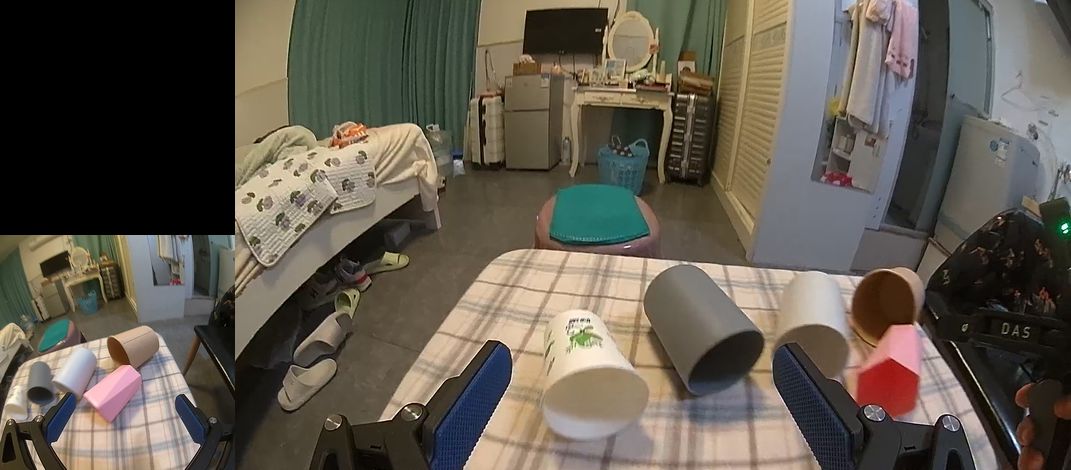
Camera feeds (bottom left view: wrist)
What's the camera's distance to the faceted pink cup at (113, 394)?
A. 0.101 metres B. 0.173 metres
B.
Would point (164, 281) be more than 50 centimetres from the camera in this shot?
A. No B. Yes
B.
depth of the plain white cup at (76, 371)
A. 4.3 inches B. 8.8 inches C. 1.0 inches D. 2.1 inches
B.
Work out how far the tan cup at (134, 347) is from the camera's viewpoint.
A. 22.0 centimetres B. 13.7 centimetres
A.
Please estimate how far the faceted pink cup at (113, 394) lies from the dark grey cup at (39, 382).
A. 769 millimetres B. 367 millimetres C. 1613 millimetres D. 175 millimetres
D.
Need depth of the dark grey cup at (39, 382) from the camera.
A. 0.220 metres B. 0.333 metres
A.
